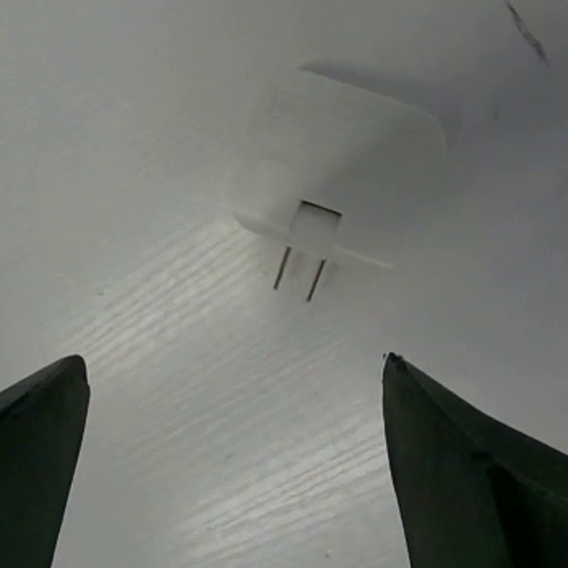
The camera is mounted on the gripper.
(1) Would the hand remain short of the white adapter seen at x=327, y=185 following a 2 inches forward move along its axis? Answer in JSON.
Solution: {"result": true}
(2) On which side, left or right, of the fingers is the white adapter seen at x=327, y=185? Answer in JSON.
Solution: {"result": "right"}
